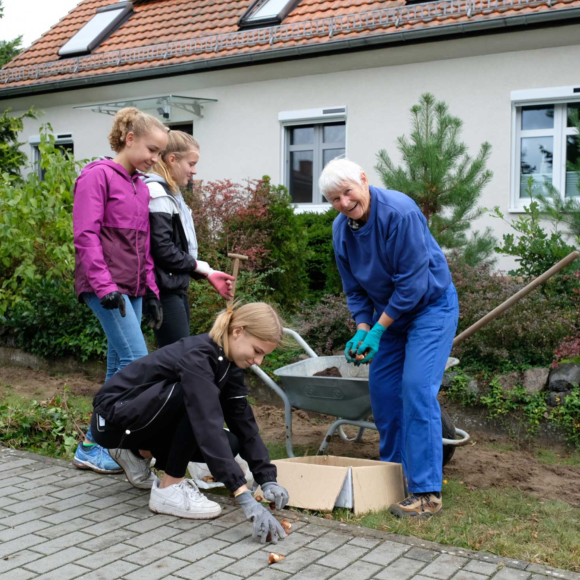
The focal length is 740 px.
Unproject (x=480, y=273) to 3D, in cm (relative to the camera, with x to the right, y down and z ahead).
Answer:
(165, -14, 645)

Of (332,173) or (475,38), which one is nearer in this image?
(332,173)

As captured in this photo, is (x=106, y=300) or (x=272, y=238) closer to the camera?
(x=106, y=300)

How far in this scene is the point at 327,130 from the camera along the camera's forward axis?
12346 millimetres

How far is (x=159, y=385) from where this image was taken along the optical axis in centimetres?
346

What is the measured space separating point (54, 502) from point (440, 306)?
87.9 inches

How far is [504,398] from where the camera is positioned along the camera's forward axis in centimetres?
551

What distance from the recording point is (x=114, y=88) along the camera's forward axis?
47.0 feet

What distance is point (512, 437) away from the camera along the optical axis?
5.39 m

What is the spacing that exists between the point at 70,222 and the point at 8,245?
2.16ft

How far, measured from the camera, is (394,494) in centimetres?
388

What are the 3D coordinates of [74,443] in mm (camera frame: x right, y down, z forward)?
(-1386, 988, 4771)

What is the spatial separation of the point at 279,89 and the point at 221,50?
1.30 metres

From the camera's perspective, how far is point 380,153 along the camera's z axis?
688 centimetres

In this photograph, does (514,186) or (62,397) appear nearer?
(62,397)

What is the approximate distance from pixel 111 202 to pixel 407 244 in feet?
5.07

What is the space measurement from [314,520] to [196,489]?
61cm

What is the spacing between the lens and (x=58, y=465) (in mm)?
4404

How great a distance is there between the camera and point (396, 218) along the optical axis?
12.4ft

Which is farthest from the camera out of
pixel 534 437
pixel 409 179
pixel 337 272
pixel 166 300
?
pixel 337 272

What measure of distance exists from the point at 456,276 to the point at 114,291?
3.52 m

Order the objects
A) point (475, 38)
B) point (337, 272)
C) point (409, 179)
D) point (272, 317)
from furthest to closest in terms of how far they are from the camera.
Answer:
point (475, 38)
point (337, 272)
point (409, 179)
point (272, 317)

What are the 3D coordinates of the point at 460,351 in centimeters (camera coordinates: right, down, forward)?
(140, 50, 608)
